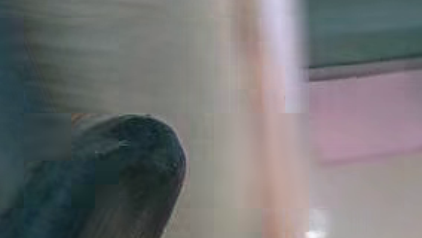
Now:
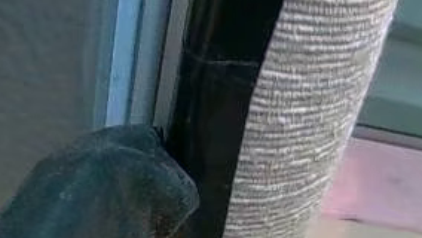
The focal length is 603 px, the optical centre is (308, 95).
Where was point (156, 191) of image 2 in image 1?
on the gripper
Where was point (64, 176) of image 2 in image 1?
on the gripper
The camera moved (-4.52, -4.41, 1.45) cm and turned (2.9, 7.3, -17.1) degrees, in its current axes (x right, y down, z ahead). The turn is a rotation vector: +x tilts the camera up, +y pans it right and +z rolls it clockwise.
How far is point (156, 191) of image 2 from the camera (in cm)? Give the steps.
Same point in image 1: it moves with the camera, so can't triangulate
Depth by eye ~ 9.0 cm
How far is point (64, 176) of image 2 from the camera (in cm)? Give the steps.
Same point in image 1: it moves with the camera, so can't triangulate
Depth by eye ~ 7.2 cm
